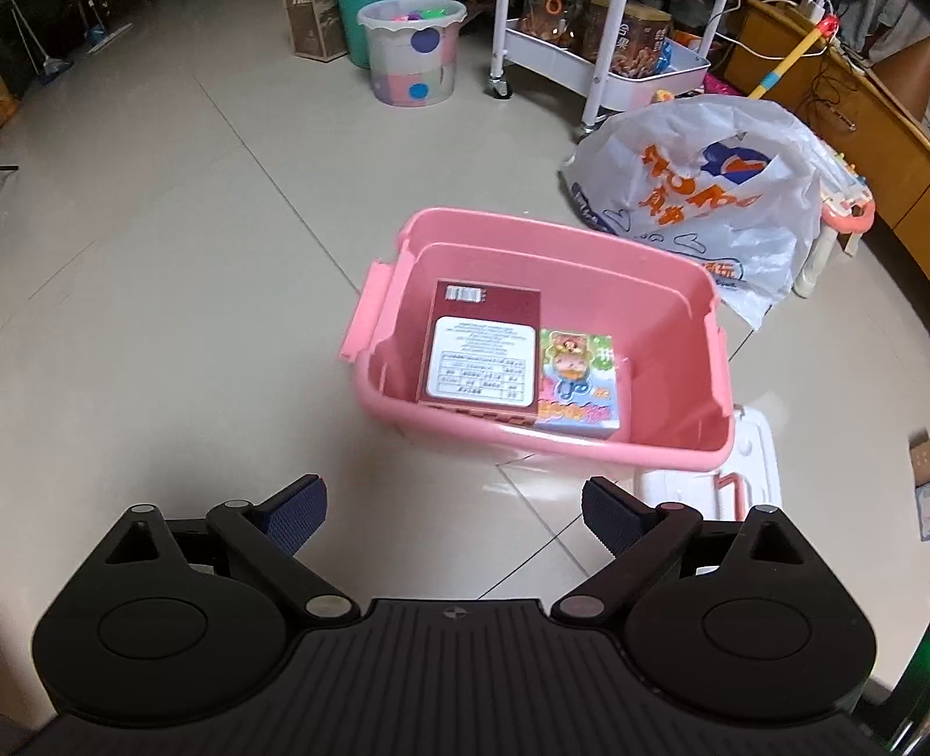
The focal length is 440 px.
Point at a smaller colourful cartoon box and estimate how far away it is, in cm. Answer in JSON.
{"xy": [576, 377], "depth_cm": 37.5}
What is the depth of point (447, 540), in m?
0.384
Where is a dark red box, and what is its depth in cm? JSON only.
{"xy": [482, 342], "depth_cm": 31.7}
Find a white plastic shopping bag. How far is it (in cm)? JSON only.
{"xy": [698, 191], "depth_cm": 40.0}
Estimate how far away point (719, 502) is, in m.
0.392
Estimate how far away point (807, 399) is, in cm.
46.2
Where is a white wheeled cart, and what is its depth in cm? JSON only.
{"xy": [592, 59], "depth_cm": 51.0}
